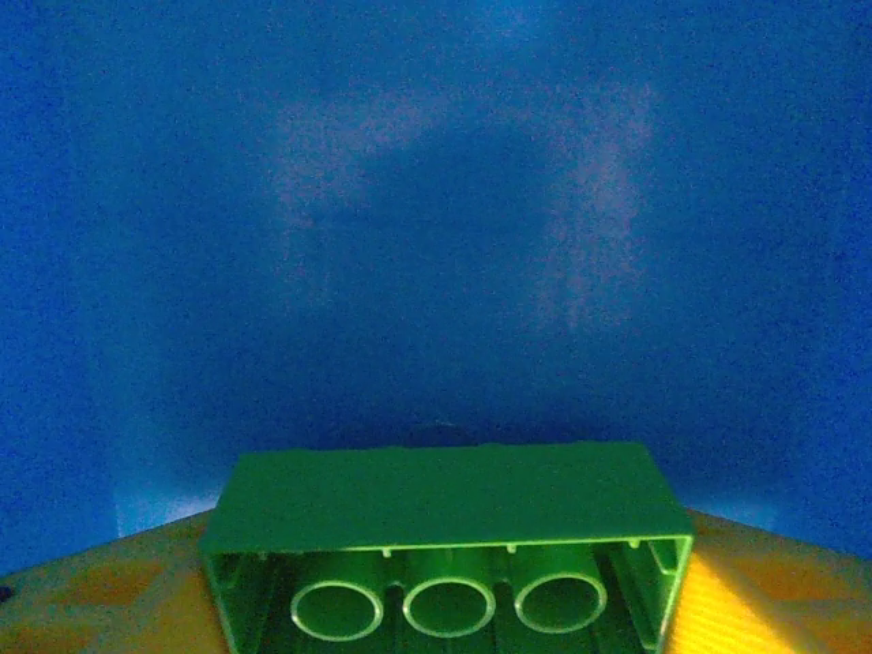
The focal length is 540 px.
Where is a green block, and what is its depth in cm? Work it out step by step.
Position in the image: (391, 514)
Edges: (200, 548), (690, 548)
Size in the image = 690 - 200 = 490 px
Actual size ≈ 6.4 cm
Distance from the camera = focal length * actual size / size in the image = 540 * 6.4 / 490 = 7.1 cm
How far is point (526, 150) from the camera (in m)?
0.087
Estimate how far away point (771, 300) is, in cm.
9.2
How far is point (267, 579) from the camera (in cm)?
8.2
